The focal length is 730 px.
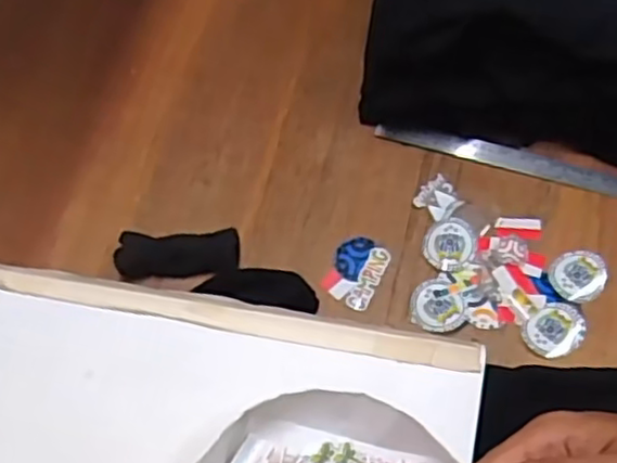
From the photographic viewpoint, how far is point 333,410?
539mm

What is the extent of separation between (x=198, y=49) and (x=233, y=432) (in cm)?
59.7

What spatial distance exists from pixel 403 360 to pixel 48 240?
1.527 feet

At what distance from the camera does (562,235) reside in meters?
0.80

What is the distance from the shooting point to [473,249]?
2.627 ft

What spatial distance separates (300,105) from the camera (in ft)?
3.11

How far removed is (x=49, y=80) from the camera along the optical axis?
998 mm

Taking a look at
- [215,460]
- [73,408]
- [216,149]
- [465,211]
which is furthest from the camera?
[216,149]

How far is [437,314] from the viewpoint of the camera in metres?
0.76

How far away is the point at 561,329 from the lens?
0.74 meters

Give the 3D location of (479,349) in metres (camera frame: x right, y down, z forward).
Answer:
(0.140, 0.097, 0.580)

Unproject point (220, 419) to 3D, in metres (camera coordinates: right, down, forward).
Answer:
(-0.066, 0.145, 0.574)

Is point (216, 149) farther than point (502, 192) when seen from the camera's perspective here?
Yes

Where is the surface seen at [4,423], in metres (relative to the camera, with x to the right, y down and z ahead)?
(-0.223, 0.147, 0.588)

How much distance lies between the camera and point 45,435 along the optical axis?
0.58m

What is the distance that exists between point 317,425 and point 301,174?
1.291 feet

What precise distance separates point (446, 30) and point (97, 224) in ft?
1.43

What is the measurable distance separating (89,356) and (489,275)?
41.1 centimetres

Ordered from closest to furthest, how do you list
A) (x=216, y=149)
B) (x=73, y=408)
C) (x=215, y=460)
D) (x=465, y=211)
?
(x=215, y=460)
(x=73, y=408)
(x=465, y=211)
(x=216, y=149)

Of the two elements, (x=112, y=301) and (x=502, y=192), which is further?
(x=502, y=192)

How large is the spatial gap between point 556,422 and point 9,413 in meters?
0.42

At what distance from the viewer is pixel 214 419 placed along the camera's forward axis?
574mm

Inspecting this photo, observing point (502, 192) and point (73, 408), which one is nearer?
point (73, 408)
